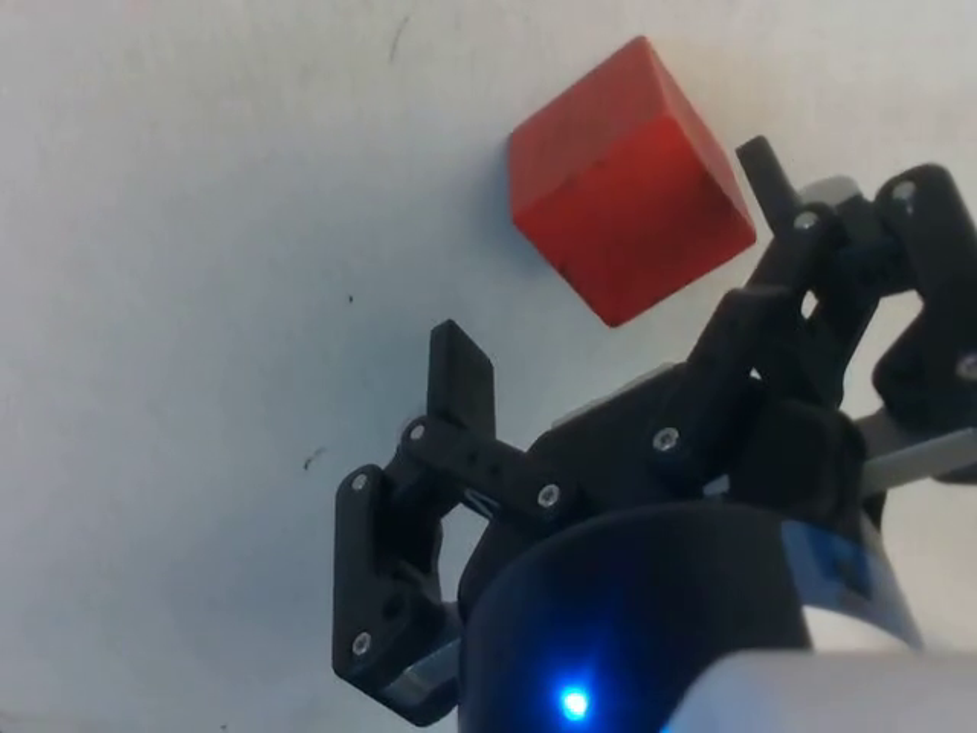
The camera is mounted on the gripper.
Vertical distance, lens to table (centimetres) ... 26
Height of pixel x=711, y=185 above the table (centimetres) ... 5
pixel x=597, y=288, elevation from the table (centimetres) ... 5
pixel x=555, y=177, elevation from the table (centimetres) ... 5
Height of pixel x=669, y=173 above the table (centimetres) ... 5
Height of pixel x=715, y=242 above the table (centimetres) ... 5
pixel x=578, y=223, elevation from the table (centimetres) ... 5
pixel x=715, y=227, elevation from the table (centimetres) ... 5
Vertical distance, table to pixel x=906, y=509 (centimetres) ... 0
